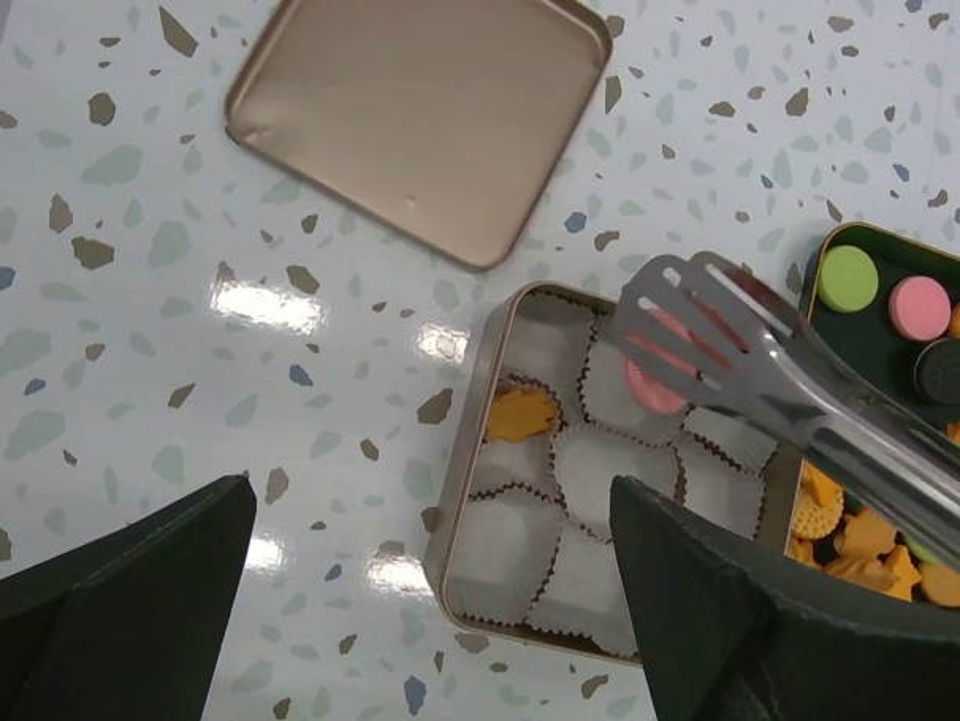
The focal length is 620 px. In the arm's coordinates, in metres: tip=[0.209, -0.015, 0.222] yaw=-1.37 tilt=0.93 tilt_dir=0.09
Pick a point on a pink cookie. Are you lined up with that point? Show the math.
Pink cookie: at (919, 301)
Going straight down, the gripper lands at: (387, 455)
Gap right in the picture: about 0.357 m
Gap up in the picture: about 0.103 m
Picture right, in the arm's axes = (cos(yaw), sin(yaw)) = (cos(-1.37), sin(-1.37)) = (0.199, -0.980)
Picture up, in the arm's axes = (-sin(yaw), cos(yaw)) = (0.980, 0.199)
Move = gap right * picture right + gap up * picture up = 0.357 * (0.199, -0.980) + 0.103 * (0.980, 0.199) = (0.172, -0.329) m
Target = tip + move = (0.209, -0.015) + (0.172, -0.329) = (0.381, -0.344) m
Length of the move = sqrt(0.172^2 + (-0.329)^2) = 0.371 m
Lined up (within 0.02 m)? 0.371 >= 0.02, so no
